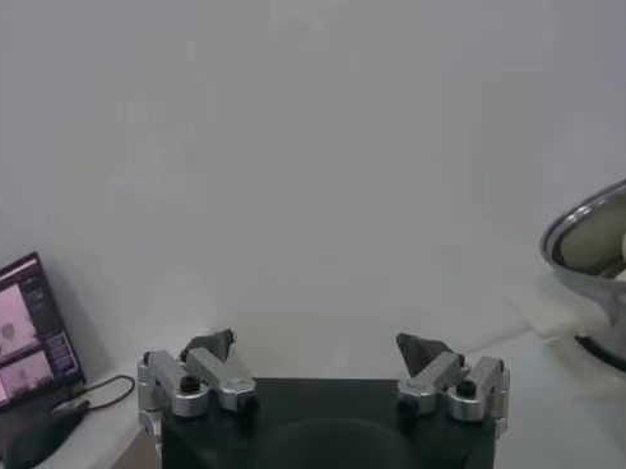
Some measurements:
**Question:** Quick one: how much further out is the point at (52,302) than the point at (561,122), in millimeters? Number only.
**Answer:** 134

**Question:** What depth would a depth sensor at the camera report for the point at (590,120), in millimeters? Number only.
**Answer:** 599

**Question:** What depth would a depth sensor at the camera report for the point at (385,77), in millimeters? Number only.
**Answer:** 636

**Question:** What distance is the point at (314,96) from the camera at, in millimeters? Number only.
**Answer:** 656

